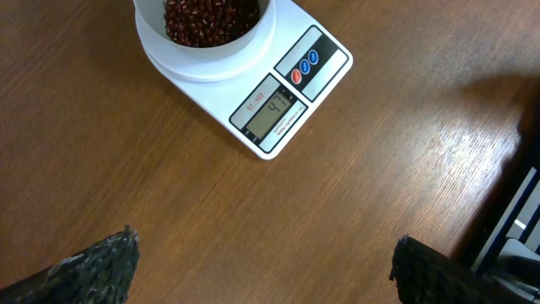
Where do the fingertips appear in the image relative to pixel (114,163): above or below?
below
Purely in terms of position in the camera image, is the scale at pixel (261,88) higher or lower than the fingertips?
higher
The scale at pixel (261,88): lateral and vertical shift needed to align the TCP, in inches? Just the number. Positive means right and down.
(-0.3, -0.2)
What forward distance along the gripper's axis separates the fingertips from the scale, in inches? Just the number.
8.6
